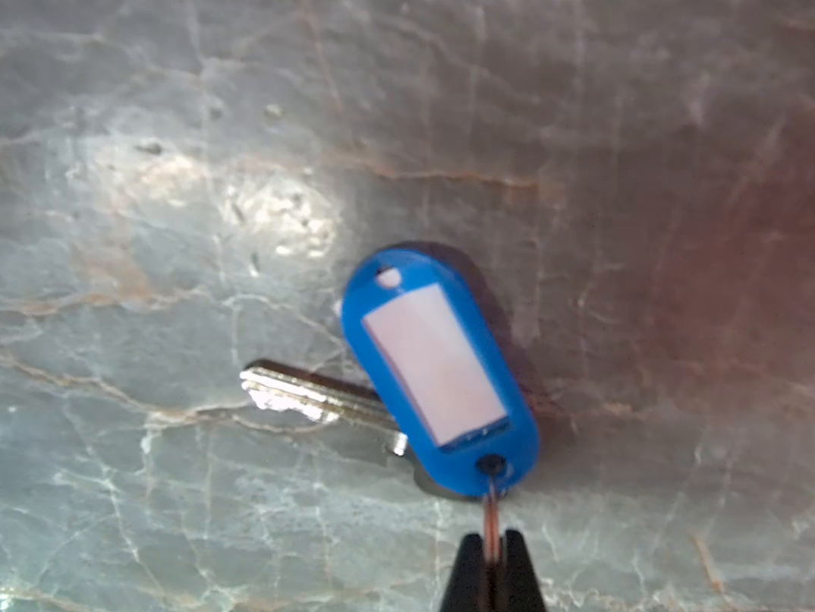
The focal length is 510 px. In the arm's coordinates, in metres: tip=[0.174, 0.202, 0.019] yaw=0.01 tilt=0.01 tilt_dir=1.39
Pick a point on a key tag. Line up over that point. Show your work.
Key tag: pixel (418, 334)
Going straight down, the gripper lands at: (486, 508)
Error right in the picture ≈ -0.011 m
Error up in the picture ≈ 0.043 m
Picture right, in the arm's axes = (cos(yaw), sin(yaw)) = (cos(0.01), sin(0.01)) = (1.000, 0.010)
Picture up, in the arm's axes = (-sin(yaw), cos(yaw)) = (-0.010, 1.000)
Move = error right × picture right + error up × picture up = -0.011 × (1.000, 0.010) + 0.043 × (-0.010, 1.000) = (-0.011, 0.043) m
Goal = tip + move = (0.174, 0.202) + (-0.011, 0.043) = (0.163, 0.245) m
Length of the move = √((-0.011)² + 0.043²) = 0.044 m
Lined up already (within 0.02 m)? 0.044 ≥ 0.02, so no
